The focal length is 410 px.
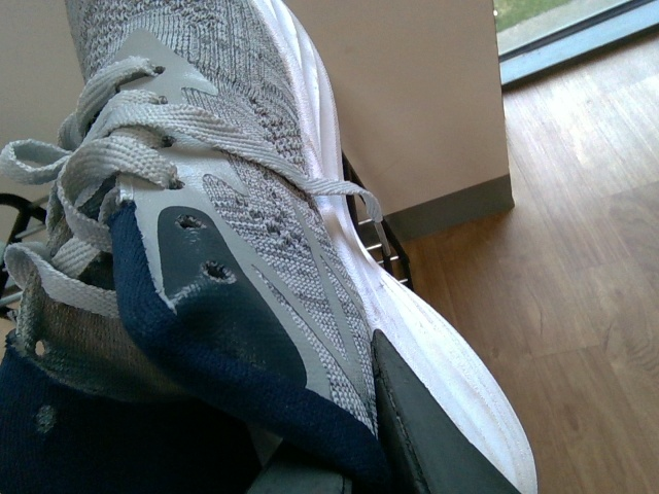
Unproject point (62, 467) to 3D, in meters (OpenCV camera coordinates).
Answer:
(-0.063, 0.051, 0.095)

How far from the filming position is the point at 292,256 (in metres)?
0.08

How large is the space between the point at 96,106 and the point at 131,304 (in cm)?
7.3

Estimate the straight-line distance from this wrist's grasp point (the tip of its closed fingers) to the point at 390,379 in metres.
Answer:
0.02

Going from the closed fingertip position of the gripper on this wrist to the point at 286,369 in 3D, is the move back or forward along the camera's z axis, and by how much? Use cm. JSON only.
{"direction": "back", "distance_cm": 3.6}

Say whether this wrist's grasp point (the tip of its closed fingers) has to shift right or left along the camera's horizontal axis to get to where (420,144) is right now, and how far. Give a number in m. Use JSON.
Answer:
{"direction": "right", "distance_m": 0.135}

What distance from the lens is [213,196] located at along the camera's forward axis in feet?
0.27

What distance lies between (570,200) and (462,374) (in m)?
0.88

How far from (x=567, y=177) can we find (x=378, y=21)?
0.62 m

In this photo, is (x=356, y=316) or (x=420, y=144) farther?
(x=420, y=144)

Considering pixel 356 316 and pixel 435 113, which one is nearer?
pixel 356 316

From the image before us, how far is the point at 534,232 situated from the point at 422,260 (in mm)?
240

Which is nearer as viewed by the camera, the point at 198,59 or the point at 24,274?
the point at 24,274

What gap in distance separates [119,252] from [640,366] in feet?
2.74

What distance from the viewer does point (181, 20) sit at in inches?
5.19

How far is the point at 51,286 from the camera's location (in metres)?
0.09

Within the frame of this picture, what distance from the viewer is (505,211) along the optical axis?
804 mm

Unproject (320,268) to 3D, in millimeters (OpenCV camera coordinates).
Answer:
(-2, 4, 89)

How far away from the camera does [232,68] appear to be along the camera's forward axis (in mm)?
124

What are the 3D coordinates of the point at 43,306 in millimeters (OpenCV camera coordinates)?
(-66, 13, 94)

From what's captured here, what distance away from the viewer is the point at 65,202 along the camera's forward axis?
0.280 feet

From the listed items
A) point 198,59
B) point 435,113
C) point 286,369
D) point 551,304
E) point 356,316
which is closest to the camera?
point 286,369

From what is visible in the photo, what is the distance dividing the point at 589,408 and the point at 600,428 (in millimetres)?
33

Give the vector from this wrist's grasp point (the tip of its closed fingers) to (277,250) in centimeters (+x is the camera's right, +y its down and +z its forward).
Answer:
(-1.8, -2.3, -1.8)

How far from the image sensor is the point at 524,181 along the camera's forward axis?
92.3 cm

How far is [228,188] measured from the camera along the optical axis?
3.39 inches

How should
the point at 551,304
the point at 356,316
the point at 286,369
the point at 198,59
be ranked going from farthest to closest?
the point at 551,304 → the point at 198,59 → the point at 356,316 → the point at 286,369
